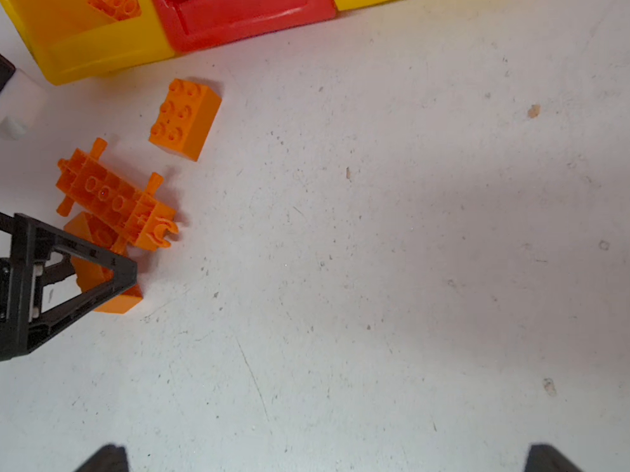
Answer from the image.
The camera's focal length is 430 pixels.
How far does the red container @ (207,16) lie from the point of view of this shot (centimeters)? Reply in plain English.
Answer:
Measured from the camera, the red container @ (207,16) is 28.5cm away.
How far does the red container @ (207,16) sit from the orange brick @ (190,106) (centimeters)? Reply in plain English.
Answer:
The orange brick @ (190,106) and the red container @ (207,16) sit about 5.7cm from each other.
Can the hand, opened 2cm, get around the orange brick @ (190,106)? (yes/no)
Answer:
no
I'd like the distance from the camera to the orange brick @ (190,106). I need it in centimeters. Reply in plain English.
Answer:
The z-distance from the camera to the orange brick @ (190,106) is 29.8cm.
